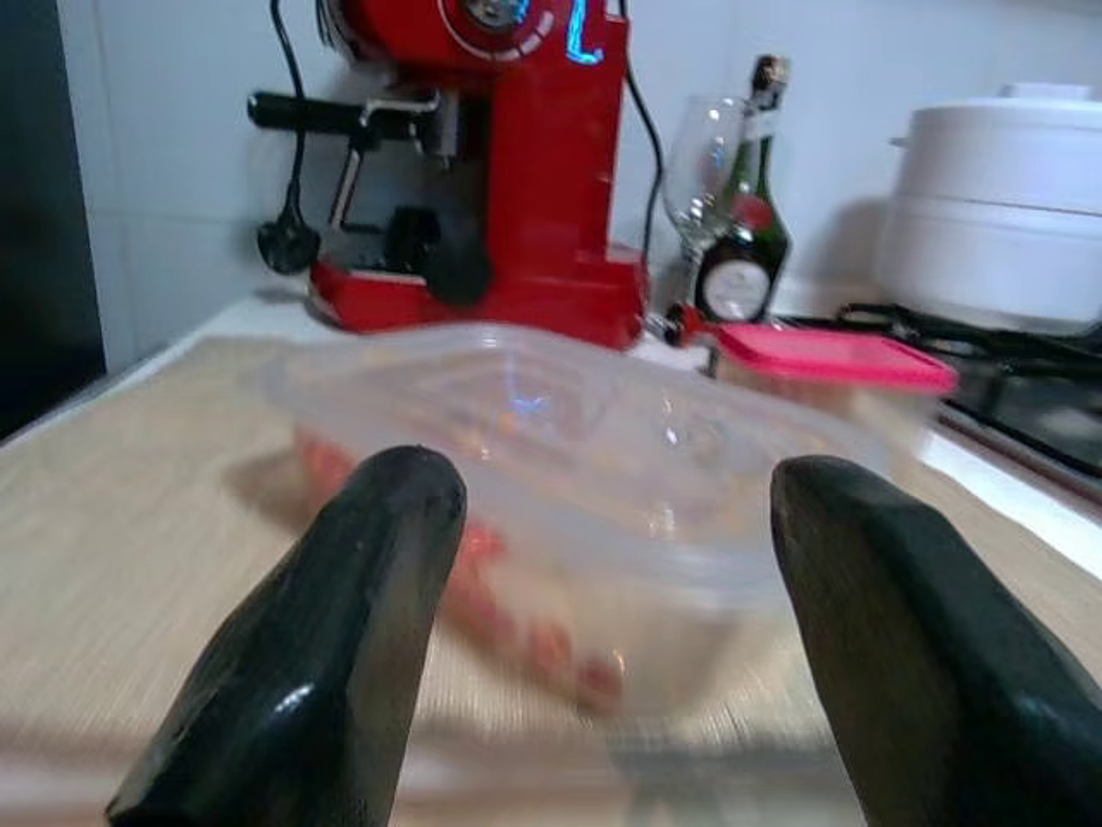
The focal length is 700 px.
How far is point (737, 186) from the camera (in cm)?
63.5
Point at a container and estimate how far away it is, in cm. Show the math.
Position in the image: (866, 379)
Edge pixels: (723, 327), (934, 410)
Size in pixels = √((934 - 723)² + (410 - 327)²) = 227 px
Actual size ≈ 10.2 cm
Distance = focal length × actual size / size in pixels = 700 × 10.2 / 227 = 31.5 cm
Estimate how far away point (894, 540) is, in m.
0.07
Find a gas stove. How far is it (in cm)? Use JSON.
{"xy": [1020, 417], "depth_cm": 45.5}
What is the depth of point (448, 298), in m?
0.50
